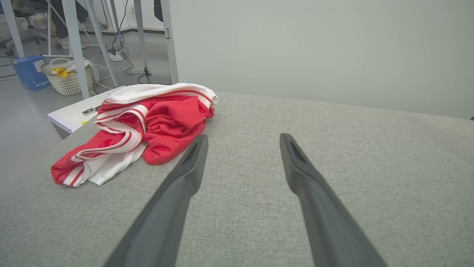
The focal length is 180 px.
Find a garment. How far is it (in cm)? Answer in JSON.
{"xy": [153, 114], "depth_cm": 24.4}
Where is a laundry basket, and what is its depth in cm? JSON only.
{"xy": [66, 85], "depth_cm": 96.2}
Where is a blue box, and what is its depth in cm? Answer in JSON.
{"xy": [37, 80], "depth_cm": 99.9}
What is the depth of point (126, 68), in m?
1.382
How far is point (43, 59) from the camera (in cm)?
101.1
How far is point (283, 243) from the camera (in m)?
0.170
